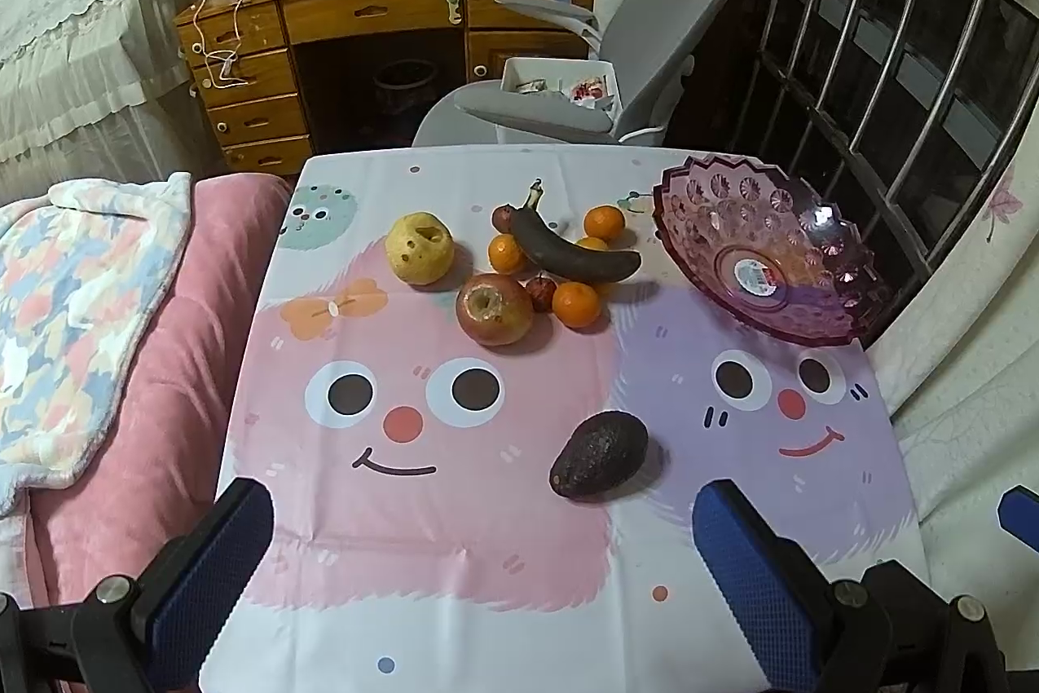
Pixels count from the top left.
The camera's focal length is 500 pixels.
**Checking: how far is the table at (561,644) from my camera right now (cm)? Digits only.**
31.6

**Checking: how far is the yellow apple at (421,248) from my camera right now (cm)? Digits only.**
46.1

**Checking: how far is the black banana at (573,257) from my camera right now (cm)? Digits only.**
44.6

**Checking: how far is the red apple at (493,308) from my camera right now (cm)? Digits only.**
42.3

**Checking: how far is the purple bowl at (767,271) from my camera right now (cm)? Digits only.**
50.2

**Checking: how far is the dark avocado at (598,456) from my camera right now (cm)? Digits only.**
34.9

